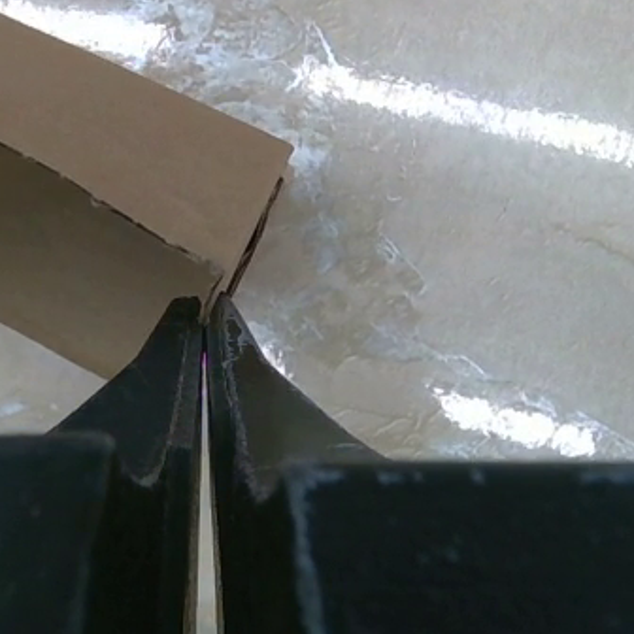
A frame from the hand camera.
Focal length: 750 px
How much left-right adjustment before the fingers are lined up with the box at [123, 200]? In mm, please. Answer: Left: 13 mm.
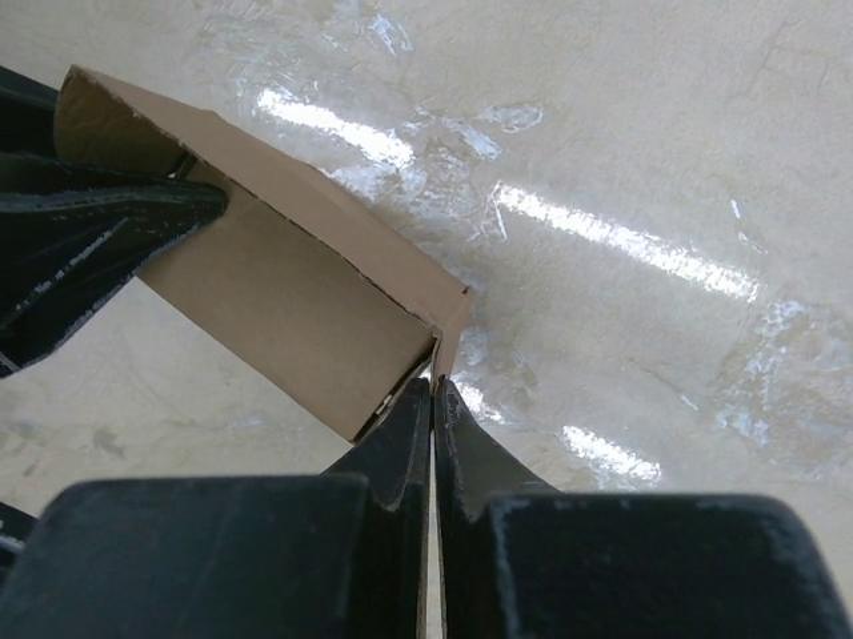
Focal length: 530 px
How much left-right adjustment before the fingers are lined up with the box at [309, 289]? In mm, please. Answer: Left: 43 mm.
